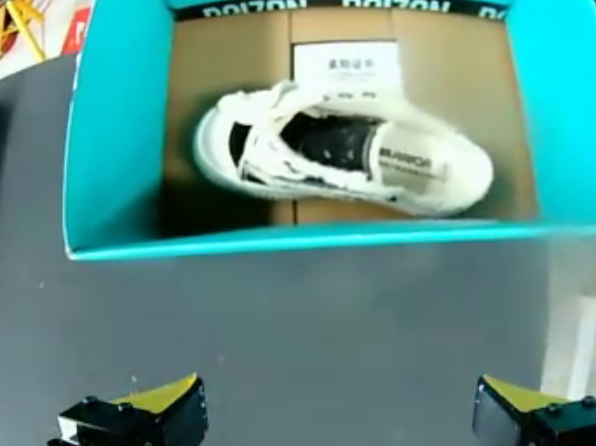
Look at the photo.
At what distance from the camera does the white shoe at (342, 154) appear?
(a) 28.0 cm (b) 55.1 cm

a

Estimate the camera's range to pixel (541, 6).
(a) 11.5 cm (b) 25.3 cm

b

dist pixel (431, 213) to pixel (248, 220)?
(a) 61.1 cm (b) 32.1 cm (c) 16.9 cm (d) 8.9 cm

c

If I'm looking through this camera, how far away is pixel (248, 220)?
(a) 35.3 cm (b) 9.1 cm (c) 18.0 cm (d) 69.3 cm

a

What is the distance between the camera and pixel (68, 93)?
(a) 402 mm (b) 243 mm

a

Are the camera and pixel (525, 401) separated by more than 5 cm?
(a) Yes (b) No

a

